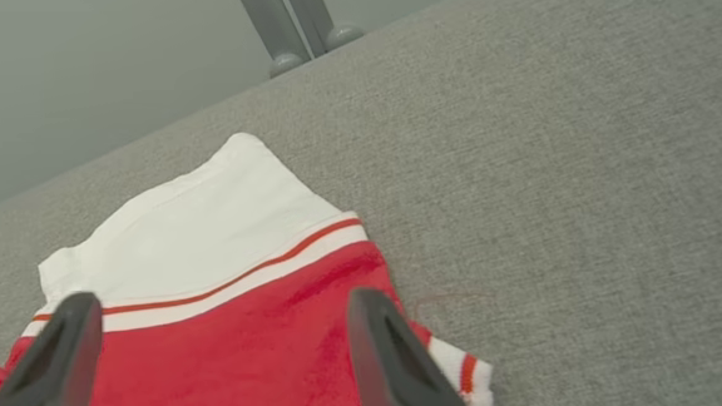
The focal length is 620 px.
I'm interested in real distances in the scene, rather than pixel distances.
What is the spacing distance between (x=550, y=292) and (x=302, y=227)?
9.3cm

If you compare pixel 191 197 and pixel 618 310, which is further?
pixel 191 197

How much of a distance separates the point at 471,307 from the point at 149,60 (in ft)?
1.830

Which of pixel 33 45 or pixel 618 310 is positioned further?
pixel 33 45

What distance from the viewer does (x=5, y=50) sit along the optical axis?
2.049ft

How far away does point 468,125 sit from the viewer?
27.3cm

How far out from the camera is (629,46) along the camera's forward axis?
0.275 metres

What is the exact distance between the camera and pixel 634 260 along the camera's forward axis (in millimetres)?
204

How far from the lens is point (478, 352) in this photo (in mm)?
196

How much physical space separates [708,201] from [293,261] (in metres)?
0.128

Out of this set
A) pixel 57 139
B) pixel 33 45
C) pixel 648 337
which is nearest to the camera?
pixel 648 337

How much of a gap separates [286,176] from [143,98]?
46.5cm

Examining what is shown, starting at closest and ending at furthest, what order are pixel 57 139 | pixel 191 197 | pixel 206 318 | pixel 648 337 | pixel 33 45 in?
pixel 648 337 → pixel 206 318 → pixel 191 197 → pixel 33 45 → pixel 57 139

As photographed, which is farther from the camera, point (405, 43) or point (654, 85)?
point (405, 43)

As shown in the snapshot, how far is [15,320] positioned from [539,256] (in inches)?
9.74

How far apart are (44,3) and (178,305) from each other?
0.504 m

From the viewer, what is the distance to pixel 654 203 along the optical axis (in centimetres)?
21.6

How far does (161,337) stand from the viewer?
232 millimetres

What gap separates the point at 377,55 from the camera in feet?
1.177

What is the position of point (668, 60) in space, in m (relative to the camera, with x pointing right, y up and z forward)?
(0.108, 0.051, 0.261)

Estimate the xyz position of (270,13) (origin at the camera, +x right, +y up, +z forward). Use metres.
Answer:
(-0.093, 0.196, 0.653)

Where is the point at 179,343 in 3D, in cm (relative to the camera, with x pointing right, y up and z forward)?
(-6.8, -5.4, 22.7)

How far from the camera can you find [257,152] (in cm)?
31.4
